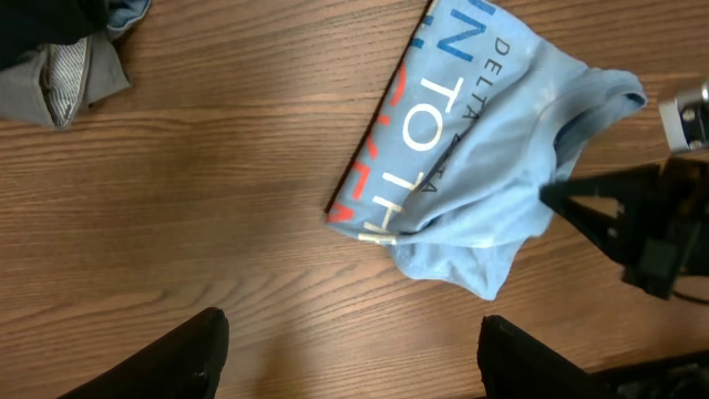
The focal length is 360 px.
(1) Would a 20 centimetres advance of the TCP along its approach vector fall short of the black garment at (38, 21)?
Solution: no
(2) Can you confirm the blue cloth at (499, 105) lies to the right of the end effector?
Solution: yes
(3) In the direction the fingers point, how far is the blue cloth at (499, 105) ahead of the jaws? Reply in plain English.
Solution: For the fingertips to be even with the blue cloth at (499, 105), the arm must advance 24.1 centimetres.
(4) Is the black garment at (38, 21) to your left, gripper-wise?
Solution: yes
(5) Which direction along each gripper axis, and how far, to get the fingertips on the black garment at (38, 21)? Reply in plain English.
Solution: The TCP reaches the black garment at (38, 21) after a tool-frame translation of 15.4 centimetres left, 7.4 centimetres up and 12.4 centimetres forward.
